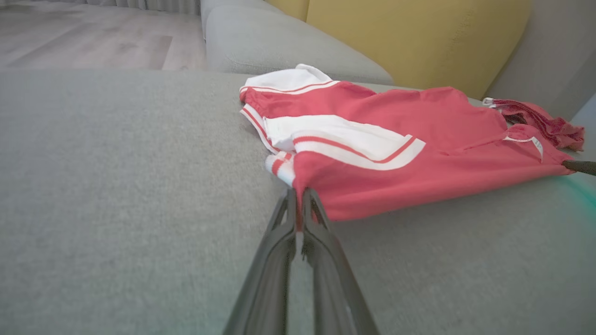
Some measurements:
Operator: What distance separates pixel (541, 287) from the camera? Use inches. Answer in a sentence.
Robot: Pixel (541, 287) lies at roughly 6.5 in from the camera.
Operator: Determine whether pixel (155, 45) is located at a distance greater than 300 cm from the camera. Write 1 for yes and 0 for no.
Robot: 0
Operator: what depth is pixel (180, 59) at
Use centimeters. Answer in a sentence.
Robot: Pixel (180, 59) appears at a camera distance of 146.2 cm.
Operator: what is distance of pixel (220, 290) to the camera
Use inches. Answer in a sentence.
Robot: Pixel (220, 290) appears at a camera distance of 4.6 in.
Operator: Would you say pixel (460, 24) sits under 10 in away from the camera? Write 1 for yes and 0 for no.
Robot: 0
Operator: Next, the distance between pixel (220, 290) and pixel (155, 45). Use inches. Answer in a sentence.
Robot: The distance of pixel (220, 290) from pixel (155, 45) is about 80.0 in.
